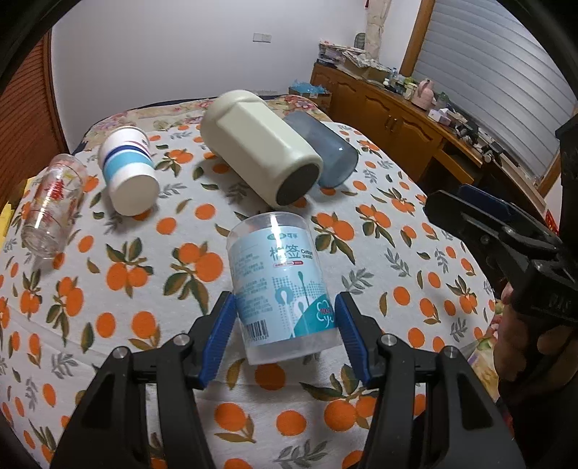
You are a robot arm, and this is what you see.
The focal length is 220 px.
### how wide the translucent plastic cup at (284, 305) is? A rough figure will do.
47 millimetres

### The cloth at (111, 292) — depth? A rough figure will do.
137 millimetres

### Tell me how far it is between the cloth at (111, 292) and the translucent plastic cup at (284, 305). A rough figure will do.
149 millimetres

